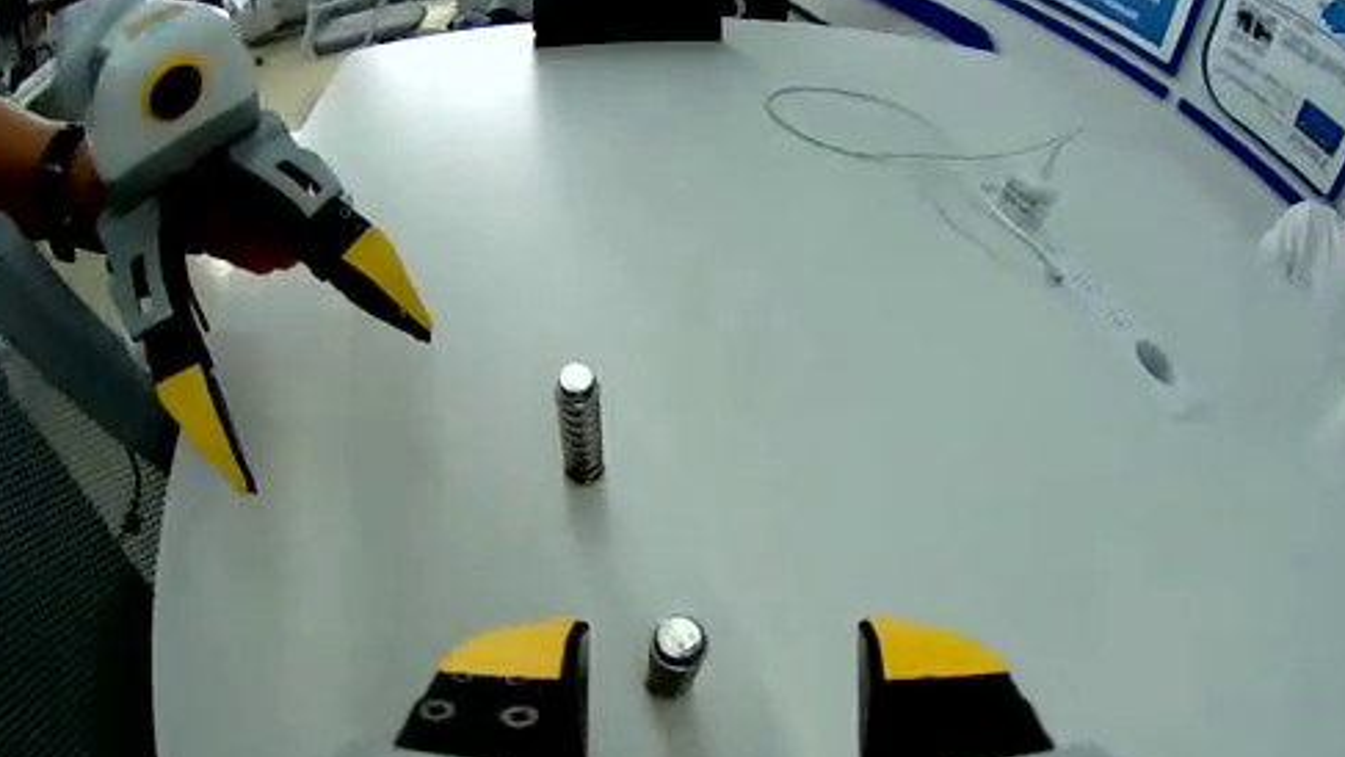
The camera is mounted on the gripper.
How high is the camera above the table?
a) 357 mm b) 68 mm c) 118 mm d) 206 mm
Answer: d) 206 mm
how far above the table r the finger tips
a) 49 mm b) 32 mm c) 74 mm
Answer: c) 74 mm
